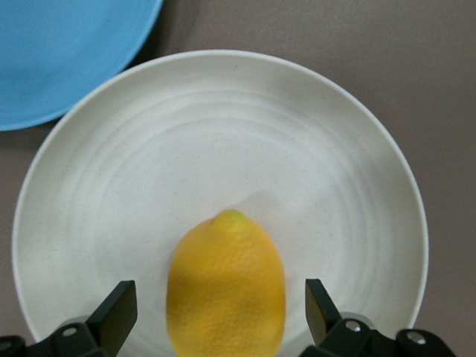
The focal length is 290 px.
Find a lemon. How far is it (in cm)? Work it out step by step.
Position in the image: (227, 291)
Opposite edges: (167, 283), (284, 283)
Span in the image = 284 − 167 = 117 px
True span ≈ 6.2 cm
Depth = focal length × true span / span in the image = 290 × 6.2 / 117 = 15.4 cm
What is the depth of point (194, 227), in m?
0.175
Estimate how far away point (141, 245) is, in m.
0.175
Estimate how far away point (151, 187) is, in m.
0.171
